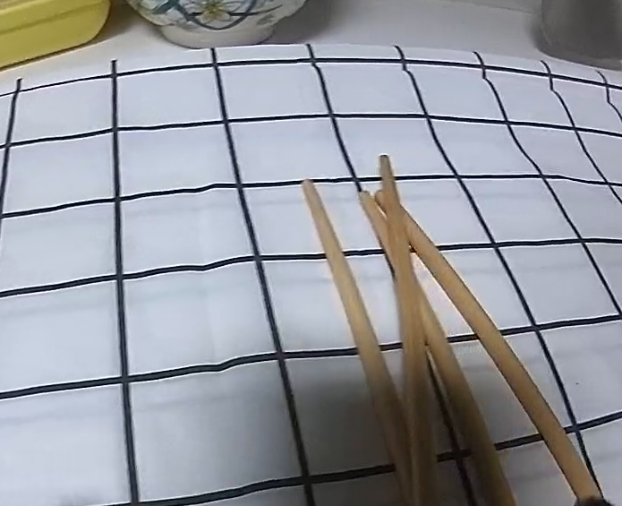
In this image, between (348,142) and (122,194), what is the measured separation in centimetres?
9.8

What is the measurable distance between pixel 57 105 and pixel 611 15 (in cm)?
36.3

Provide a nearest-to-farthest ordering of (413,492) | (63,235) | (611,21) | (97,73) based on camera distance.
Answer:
1. (413,492)
2. (63,235)
3. (97,73)
4. (611,21)

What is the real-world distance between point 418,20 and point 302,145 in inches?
7.43

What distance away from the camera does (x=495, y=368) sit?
17.0 centimetres

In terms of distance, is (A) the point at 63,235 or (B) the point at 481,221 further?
(B) the point at 481,221

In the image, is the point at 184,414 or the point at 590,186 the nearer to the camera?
the point at 184,414

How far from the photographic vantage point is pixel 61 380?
0.15 meters

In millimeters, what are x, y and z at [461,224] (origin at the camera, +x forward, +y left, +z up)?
(213, -60, 13)

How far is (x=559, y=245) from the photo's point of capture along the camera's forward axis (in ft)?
0.71

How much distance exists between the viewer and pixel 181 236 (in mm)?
188

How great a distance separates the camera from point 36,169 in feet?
0.66

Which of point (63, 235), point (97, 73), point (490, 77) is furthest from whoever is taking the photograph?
point (490, 77)

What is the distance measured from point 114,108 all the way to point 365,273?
130mm

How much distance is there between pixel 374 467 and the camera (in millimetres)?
142

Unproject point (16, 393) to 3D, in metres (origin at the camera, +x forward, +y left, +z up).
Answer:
(0.142, 0.087, -0.039)

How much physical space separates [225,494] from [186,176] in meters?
0.12

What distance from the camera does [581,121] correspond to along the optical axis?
0.28m

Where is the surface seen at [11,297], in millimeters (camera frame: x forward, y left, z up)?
(163, 99, -12)

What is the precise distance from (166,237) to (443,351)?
10.1 centimetres

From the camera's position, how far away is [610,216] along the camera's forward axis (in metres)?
0.24

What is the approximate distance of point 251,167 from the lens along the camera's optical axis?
0.22m

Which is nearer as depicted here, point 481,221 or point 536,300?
point 536,300
